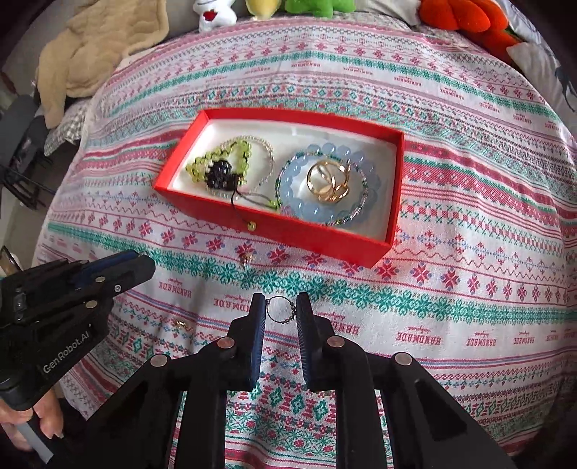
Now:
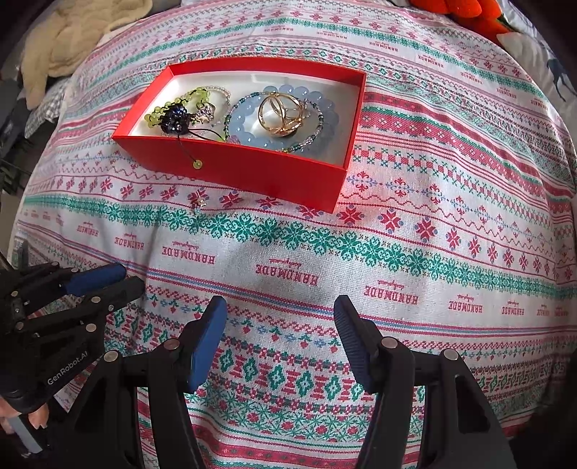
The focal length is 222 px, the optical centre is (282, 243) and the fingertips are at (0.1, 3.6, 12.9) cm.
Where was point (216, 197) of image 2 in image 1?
[264, 252]
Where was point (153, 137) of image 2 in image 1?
[203, 197]
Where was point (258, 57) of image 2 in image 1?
[297, 110]
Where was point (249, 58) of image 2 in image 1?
[289, 111]
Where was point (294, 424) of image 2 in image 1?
[334, 447]
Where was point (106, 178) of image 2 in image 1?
[145, 222]
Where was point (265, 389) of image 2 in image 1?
[310, 419]
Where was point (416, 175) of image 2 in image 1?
[443, 226]
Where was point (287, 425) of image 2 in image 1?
[328, 448]
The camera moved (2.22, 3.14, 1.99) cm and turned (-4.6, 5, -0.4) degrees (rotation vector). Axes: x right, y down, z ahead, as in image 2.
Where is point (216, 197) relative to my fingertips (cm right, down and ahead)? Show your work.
Match in image 1: (264, 252)
Lens distortion: small
With the camera's turn undone = (264, 252) rotated by (4.6, -5, 0.4) degrees = (244, 234)
Disparity in y = 234 - 197 = 37 px
Pixels from centre = 234 - 243 = -9 px
Depth = (focal length * move down - pixels from centre * move ahead) / disparity = (222 * 3.14 - (-9) * 1.99) / 37 = (697.08 - (-17.91)) / 37 = 714.99 / 37 = 19.3 cm
Right of the camera ~ -6.0 cm
Down from the camera ~ -4.2 cm
Offset = (right, down, depth) - fingertips = (-6.0, -4.2, 19.3) - (0.1, 3.6, 12.9) = (-6.1, -7.8, 6.4) cm
Between the fingers? no
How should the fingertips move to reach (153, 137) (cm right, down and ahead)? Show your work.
Match in image 1: (203, 197)
Lens distortion: too large to triangulate
Estimated depth ~ 13.1 cm
Right of the camera ~ -9.5 cm
Down from the camera ~ -7.9 cm
Offset = (right, down, depth) - fingertips = (-9.5, -7.9, 13.1) - (0.1, 3.6, 12.9) = (-9.6, -11.5, 0.2) cm
Between the fingers? no
